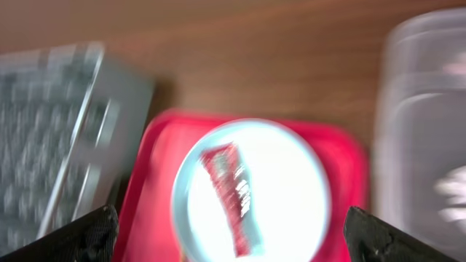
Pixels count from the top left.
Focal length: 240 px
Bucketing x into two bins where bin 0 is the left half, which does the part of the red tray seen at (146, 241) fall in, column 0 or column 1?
column 0

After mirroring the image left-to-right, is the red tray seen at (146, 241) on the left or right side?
right

